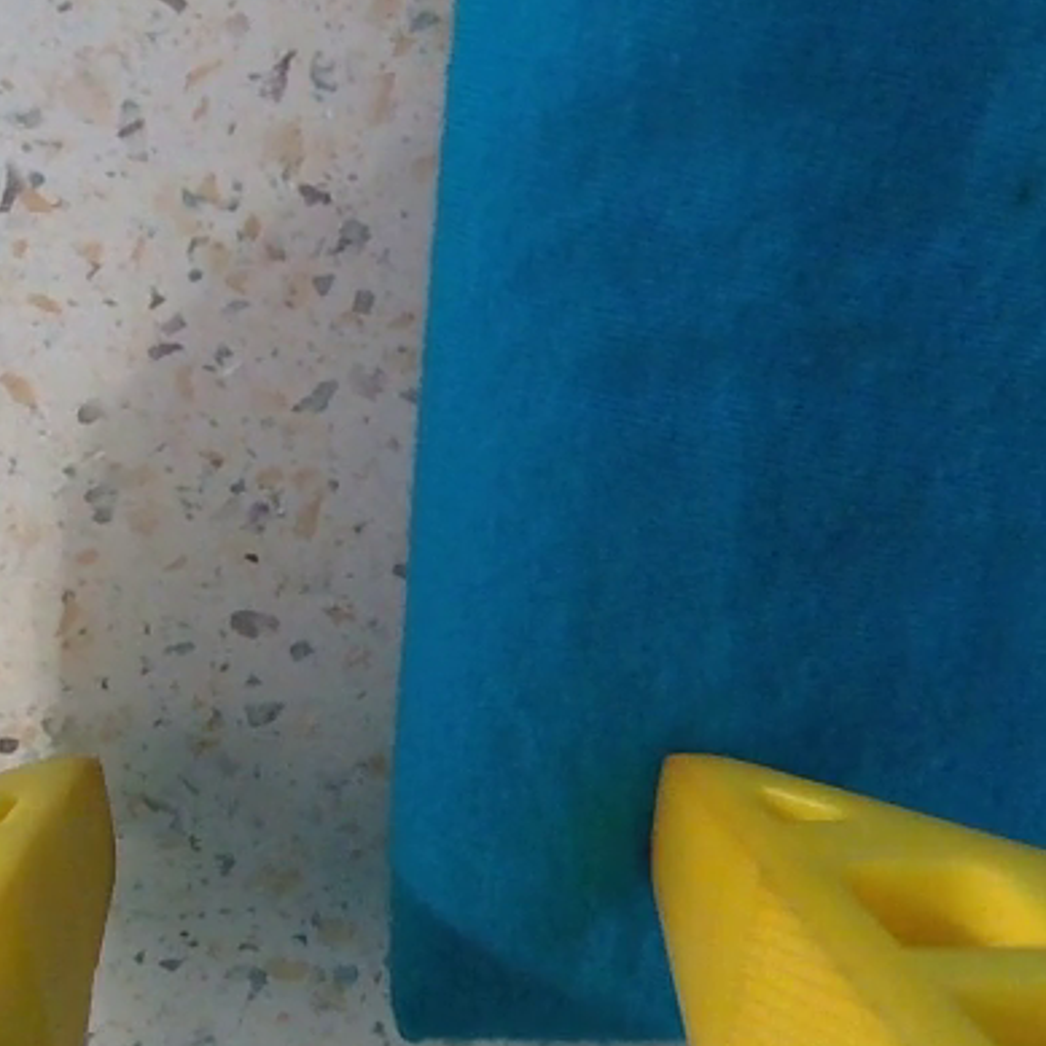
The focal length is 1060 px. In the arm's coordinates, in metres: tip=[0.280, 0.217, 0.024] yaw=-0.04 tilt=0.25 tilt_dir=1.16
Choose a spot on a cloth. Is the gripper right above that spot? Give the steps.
Cloth: pixel (821, 450)
Where the gripper would land: (369, 733)
Offset right in the picture ≈ 0.042 m
Offset up in the picture ≈ 0.029 m
Picture right, in the arm's axes = (cos(yaw), sin(yaw)) = (cos(-0.04), sin(-0.04)) = (0.999, -0.040)
Picture up, in the arm's axes = (-sin(yaw), cos(yaw)) = (0.040, 0.999)
Move = offset right × picture right + offset up × picture up = 0.042 × (0.999, -0.040) + 0.029 × (0.040, 0.999) = (0.043, 0.027) m
Goal = tip + move = (0.280, 0.217) + (0.043, 0.027) = (0.323, 0.244) m
Distance to move = √(0.043² + 0.027²) = 0.051 m
Lined up (within 0.02 m)? 0.051 ≥ 0.02, so no
